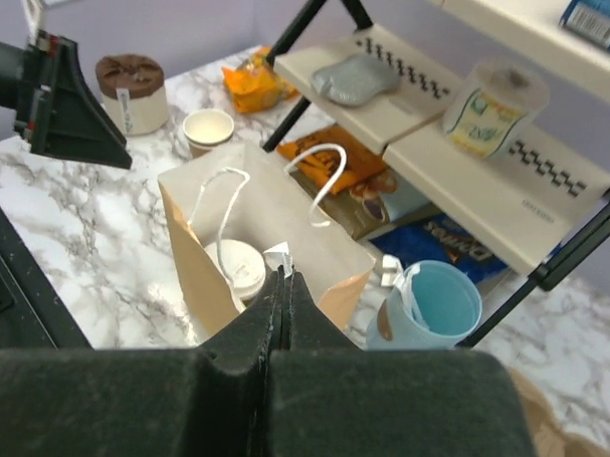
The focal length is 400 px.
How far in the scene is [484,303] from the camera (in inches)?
26.22

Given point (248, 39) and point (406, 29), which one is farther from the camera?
point (248, 39)

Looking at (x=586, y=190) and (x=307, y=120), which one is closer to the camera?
(x=586, y=190)

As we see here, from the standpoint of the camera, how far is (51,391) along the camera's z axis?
31mm

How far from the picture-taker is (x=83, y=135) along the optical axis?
0.361 meters

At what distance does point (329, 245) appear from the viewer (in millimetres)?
418

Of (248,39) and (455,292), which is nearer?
(455,292)

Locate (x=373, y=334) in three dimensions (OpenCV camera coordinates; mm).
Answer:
(97, 152, 563)

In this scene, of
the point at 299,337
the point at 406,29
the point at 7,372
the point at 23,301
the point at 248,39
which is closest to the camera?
the point at 7,372

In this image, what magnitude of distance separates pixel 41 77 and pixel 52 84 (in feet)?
0.034

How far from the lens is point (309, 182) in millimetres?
721

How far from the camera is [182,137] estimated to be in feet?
2.656

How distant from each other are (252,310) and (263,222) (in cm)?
42.0

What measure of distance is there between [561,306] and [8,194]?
3.221 ft

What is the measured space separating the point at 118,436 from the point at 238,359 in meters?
0.043

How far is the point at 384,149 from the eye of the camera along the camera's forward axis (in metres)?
0.530

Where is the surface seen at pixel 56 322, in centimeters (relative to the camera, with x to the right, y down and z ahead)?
(-35.6, 13.5, 56.0)

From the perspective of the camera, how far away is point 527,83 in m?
0.478

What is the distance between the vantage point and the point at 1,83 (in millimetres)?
335

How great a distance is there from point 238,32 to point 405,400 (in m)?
1.135

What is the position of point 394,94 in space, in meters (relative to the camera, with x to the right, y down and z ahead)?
(0.135, -0.202, 0.595)

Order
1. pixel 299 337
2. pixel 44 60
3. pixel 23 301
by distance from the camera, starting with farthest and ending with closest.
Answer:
1. pixel 23 301
2. pixel 44 60
3. pixel 299 337

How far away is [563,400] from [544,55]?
1.683 ft
